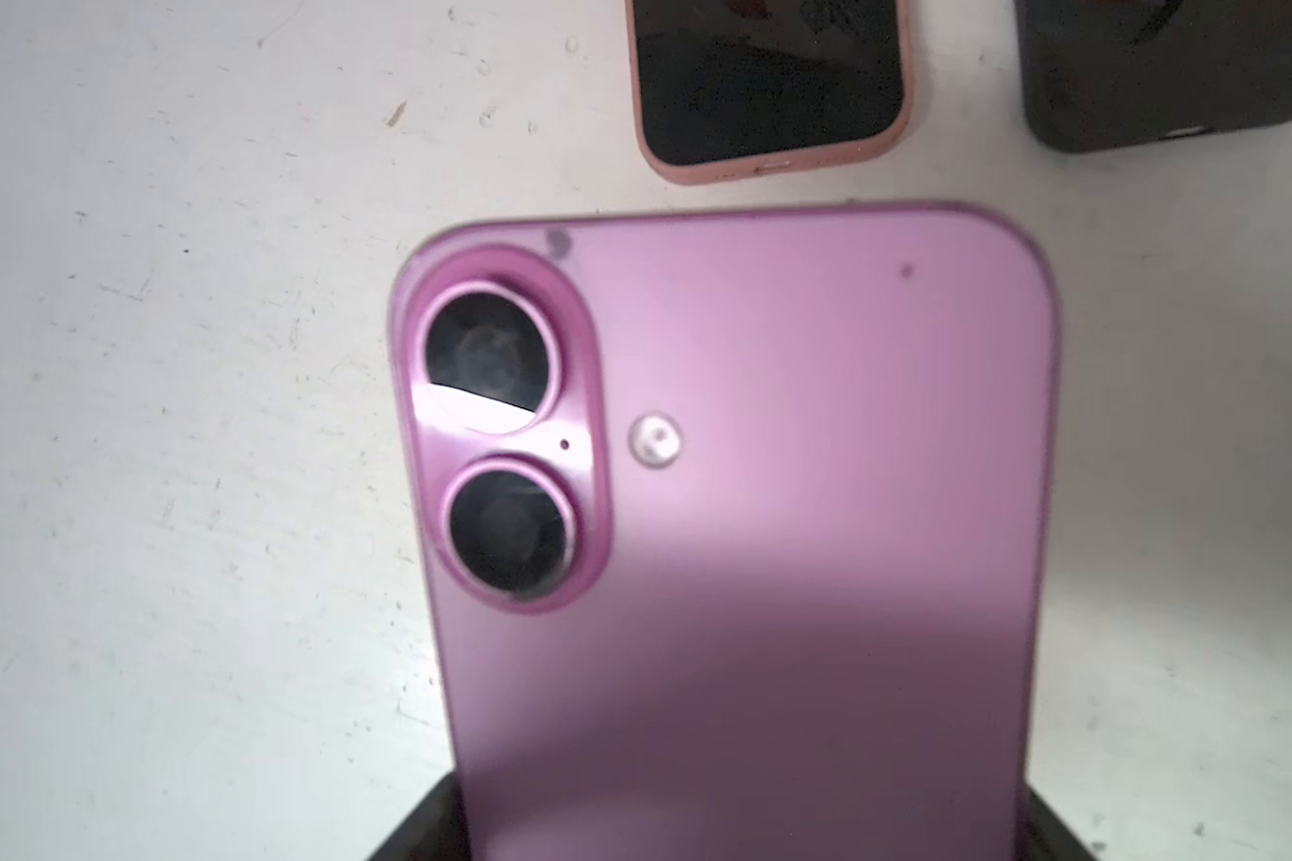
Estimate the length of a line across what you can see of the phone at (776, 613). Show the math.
Actual size ≈ 6.7 cm
Edge pixels: (431, 613), (1037, 613)
Apparent size = 1037 - 431 = 606 px
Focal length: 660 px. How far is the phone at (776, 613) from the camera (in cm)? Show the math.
Distance = focal length × actual size / apparent size = 660 × 6.7 / 606 = 7.3 cm
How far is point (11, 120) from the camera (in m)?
0.213
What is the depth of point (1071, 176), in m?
0.172
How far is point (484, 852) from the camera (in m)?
0.080
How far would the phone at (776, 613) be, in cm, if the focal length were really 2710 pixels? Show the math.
Distance = focal length × actual size / apparent size = 2710 × 6.7 / 606 = 30.0 cm
